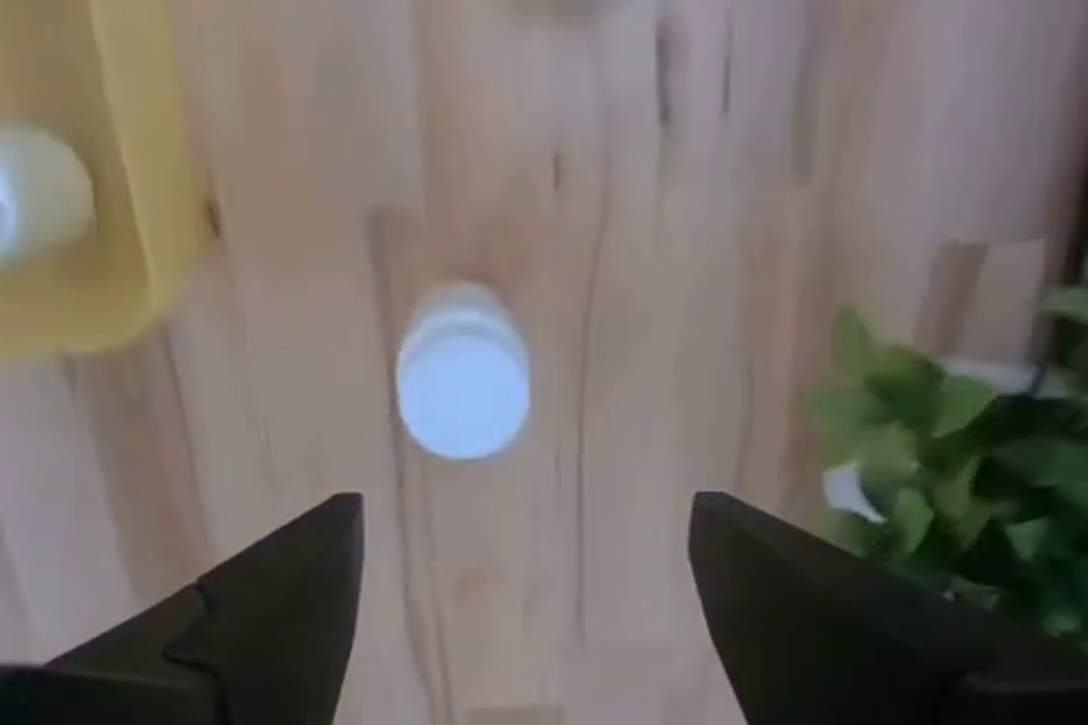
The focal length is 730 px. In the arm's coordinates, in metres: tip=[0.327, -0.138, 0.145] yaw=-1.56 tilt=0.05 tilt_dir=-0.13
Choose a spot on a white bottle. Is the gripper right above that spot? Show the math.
White bottle: at (465, 375)
Where the gripper would land: (500, 365)
Gap right in the image ~ -0.010 m
Gap up in the image ~ -0.003 m
Image right, in the arm's axes = (cos(yaw), sin(yaw)) = (cos(-1.56), sin(-1.56)) = (0.011, -1.000)
Image up, in the arm's axes = (-sin(yaw), cos(yaw)) = (1.000, 0.011)
Move = gap right * image right + gap up * image up = -0.010 * (0.011, -1.000) + (-0.003) * (1.000, 0.011) = (-0.003, 0.010) m
New position = tip + move = (0.327, -0.138) + (-0.003, 0.010) = (0.324, -0.128) m
Distance to move = sqrt((-0.003)**2 + 0.010**2) = 0.010 m
Lined up (within 0.02 m)? 0.010 < 0.02, so yes
